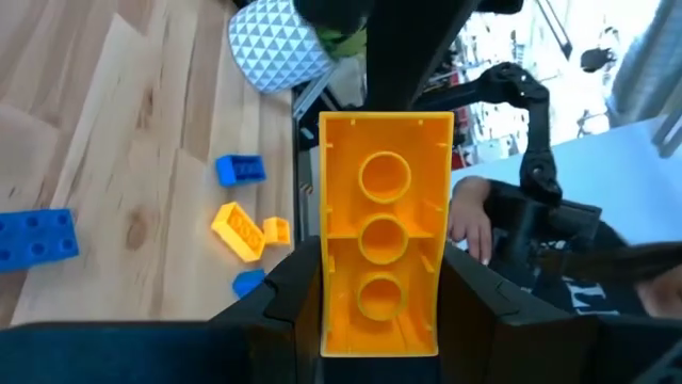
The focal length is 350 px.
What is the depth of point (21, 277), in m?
0.208
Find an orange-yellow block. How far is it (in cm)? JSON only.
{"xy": [387, 149], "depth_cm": 9.0}
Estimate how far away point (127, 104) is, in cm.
30.9
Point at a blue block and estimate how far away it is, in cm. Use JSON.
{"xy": [38, 241], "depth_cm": 20.2}
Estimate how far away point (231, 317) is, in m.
0.060
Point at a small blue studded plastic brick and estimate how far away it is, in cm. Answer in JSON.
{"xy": [242, 281], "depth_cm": 37.2}
